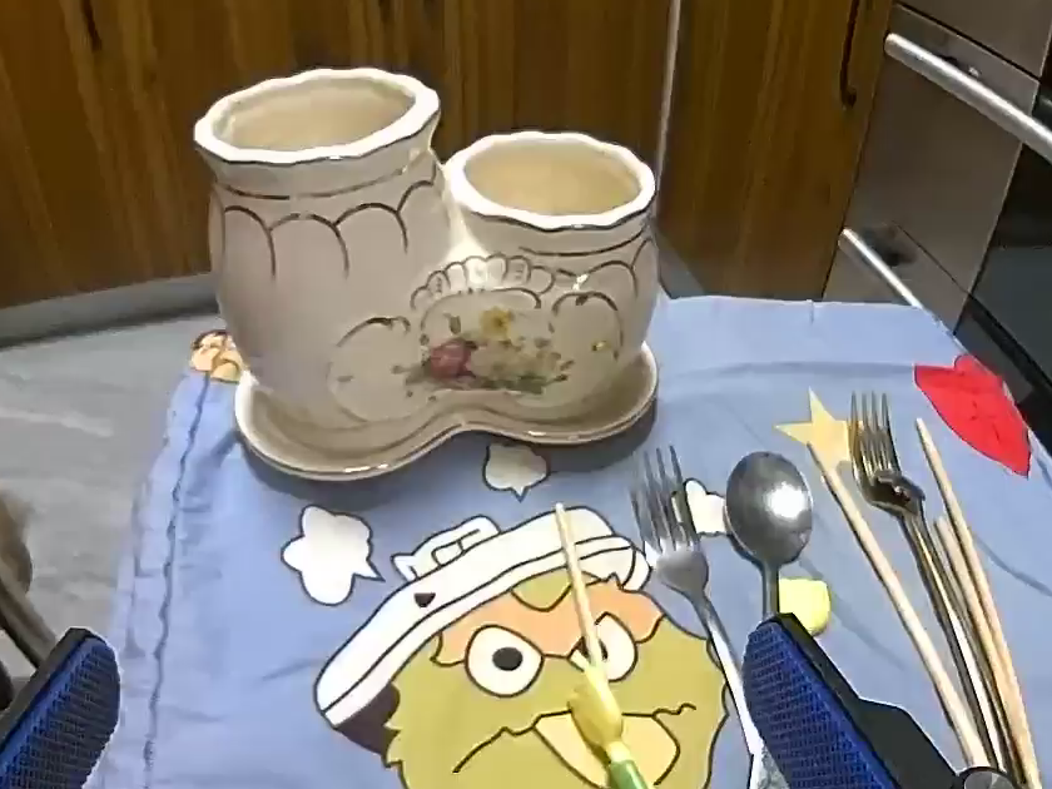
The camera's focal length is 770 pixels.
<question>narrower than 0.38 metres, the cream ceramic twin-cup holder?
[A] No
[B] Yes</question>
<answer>[B]</answer>
